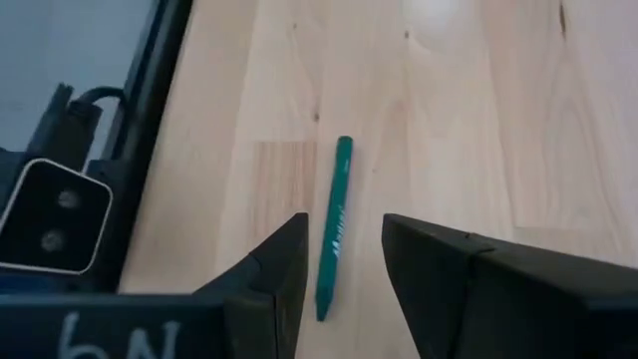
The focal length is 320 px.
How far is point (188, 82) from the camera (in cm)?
19.8
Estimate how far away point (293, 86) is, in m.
0.188
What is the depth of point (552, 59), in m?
0.175
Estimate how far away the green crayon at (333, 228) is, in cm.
15.4
